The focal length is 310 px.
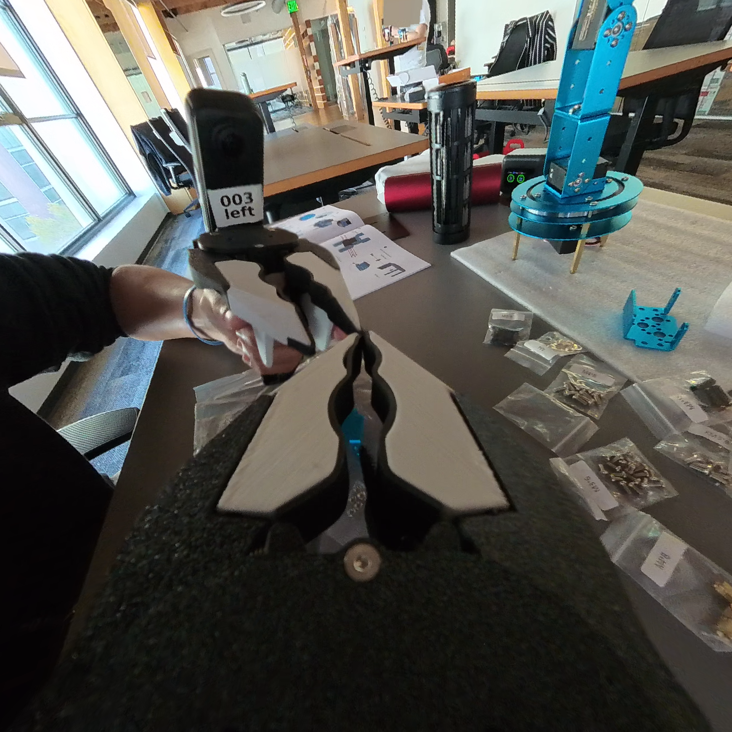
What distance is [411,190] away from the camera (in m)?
0.55

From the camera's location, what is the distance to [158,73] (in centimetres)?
461.3

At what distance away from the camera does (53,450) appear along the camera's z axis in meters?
0.27

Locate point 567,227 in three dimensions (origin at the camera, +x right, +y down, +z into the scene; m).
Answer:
(0.218, -0.149, 0.332)

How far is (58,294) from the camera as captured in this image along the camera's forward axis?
12.85 inches

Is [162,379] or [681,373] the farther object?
[162,379]

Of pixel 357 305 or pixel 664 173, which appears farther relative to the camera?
pixel 664 173

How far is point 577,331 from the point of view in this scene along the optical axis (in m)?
0.29

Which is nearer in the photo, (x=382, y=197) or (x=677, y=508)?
(x=677, y=508)

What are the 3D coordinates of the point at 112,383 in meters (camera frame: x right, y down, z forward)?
(-1.430, 0.098, 1.731)

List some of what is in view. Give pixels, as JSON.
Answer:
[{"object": "clear bag", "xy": [222, 400]}]

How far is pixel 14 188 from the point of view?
2.24 m

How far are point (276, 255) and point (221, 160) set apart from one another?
67 millimetres

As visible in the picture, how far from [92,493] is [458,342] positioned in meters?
0.37

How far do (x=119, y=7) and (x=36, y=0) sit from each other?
2306 mm

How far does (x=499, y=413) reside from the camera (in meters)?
0.24

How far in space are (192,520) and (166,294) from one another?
0.37 metres

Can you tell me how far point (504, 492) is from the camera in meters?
0.07
